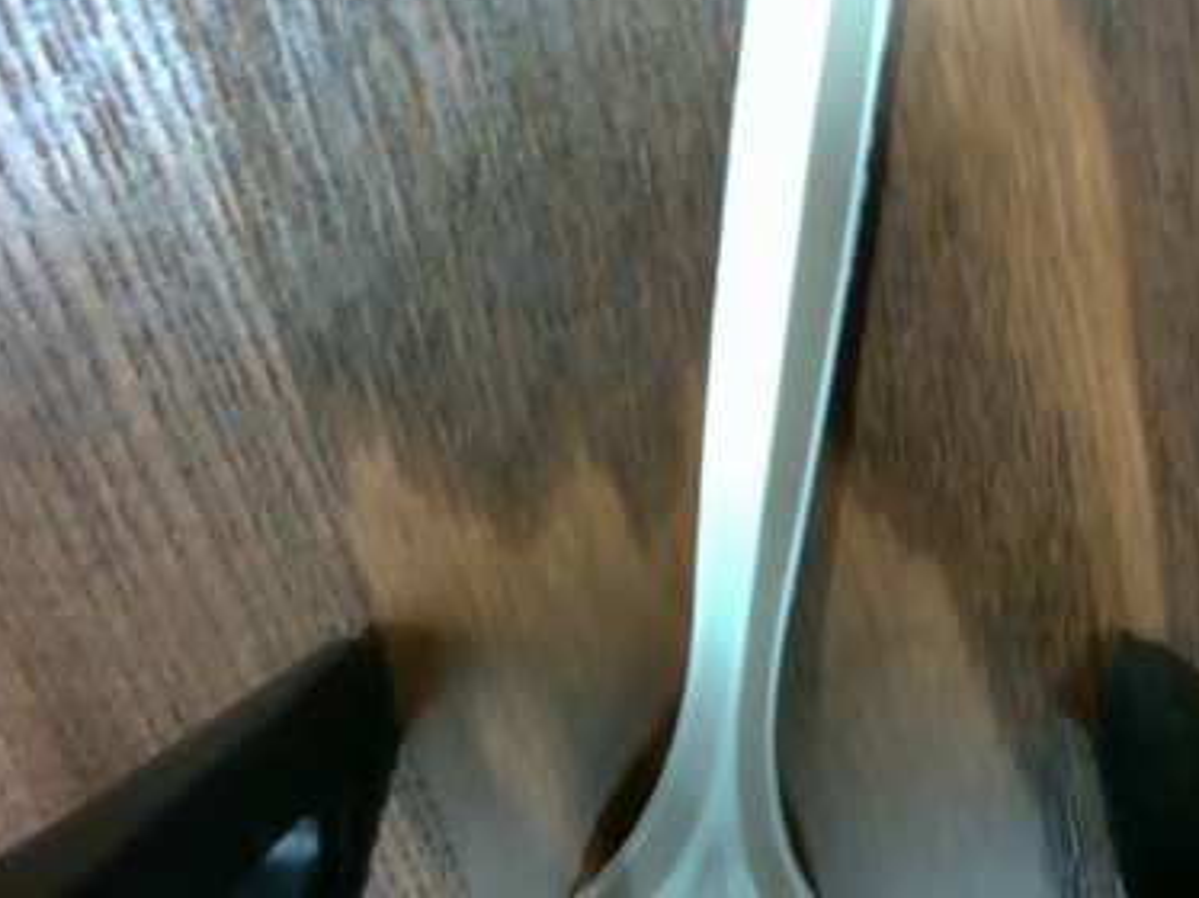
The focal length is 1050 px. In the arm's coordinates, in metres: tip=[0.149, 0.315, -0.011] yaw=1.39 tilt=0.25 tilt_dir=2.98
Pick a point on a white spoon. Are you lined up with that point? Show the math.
White spoon: pixel (706, 848)
Spot straight below the gripper: (746, 683)
Offset right in the picture ≈ -0.004 m
Offset up in the picture ≈ -0.017 m
Picture right, in the arm's axes = (cos(yaw), sin(yaw)) = (cos(1.39), sin(1.39)) = (0.180, 0.984)
Picture up, in the arm's axes = (-sin(yaw), cos(yaw)) = (-0.984, 0.180)
Move = offset right × picture right + offset up × picture up = -0.004 × (0.180, 0.984) + (-0.017) × (-0.984, 0.180) = (0.016, -0.007) m
Target = tip + move = (0.149, 0.315) + (0.016, -0.007) = (0.165, 0.308) m
Distance to move = √(0.016² + (-0.007)²) = 0.017 m
Lined up (within 0.02 m)? 0.017 < 0.02, so yes
